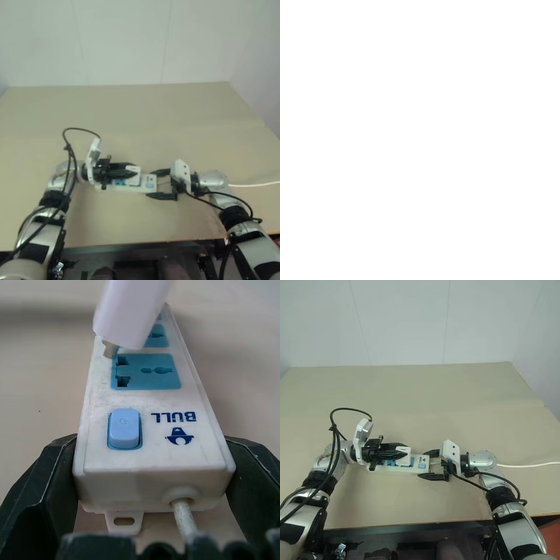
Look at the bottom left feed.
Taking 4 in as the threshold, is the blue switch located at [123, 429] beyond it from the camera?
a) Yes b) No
b
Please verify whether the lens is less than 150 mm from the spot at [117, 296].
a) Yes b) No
a
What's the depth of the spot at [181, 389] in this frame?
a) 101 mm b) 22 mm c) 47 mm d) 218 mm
a
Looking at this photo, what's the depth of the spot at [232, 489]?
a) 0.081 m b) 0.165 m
a
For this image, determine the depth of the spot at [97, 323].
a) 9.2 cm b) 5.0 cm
a
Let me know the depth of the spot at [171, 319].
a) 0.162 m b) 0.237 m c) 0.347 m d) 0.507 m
a
